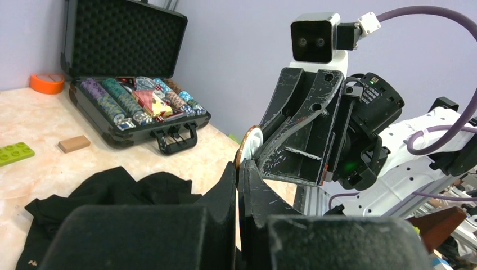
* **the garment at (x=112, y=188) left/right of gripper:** left
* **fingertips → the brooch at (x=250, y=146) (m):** 0.017
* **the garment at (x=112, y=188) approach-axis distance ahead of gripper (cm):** 11.1
